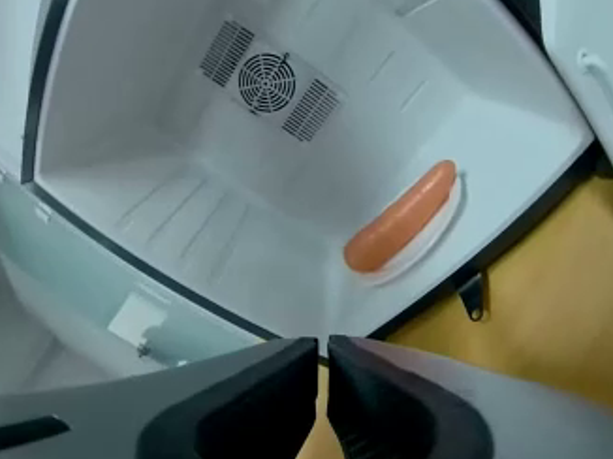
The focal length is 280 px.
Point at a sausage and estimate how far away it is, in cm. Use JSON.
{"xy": [410, 213], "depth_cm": 30.6}
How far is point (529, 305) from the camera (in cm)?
21.6
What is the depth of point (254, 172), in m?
0.445
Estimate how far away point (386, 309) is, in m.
0.304
